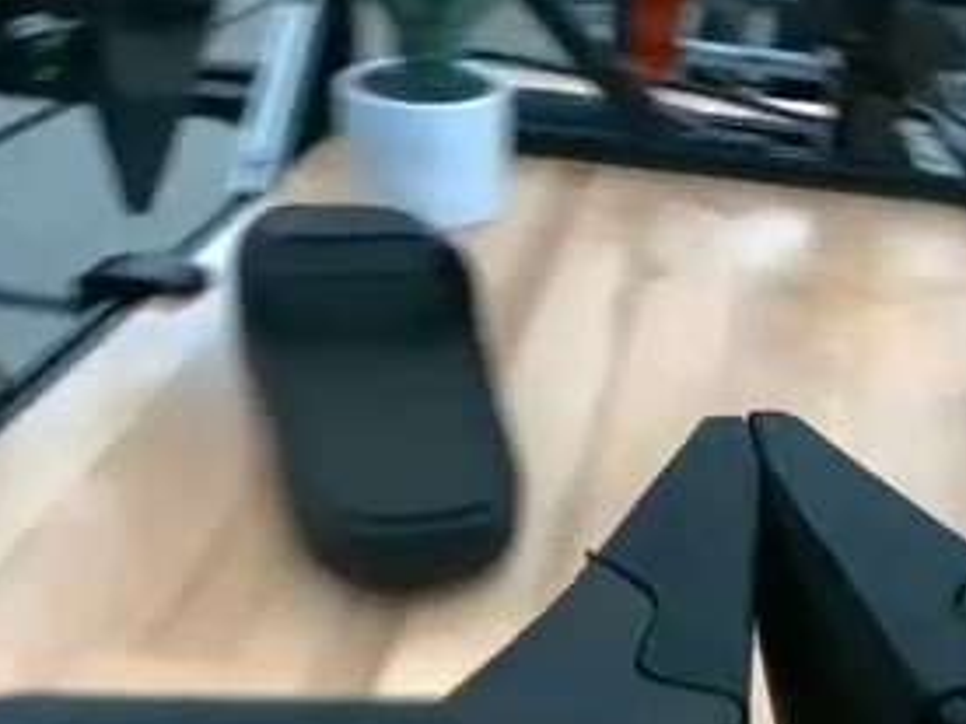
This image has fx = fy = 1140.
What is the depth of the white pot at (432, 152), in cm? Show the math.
Physical size ≈ 9.0 cm
Opposite edges: (348, 145), (512, 145)
Size in pixels = 512 − 348 = 164 px
Depth = focal length × physical size / size in pixels = 1140 × 9.0 / 164 = 62.6 cm
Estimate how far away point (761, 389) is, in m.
0.511
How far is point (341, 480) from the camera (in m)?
0.386
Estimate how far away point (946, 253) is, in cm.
65.2
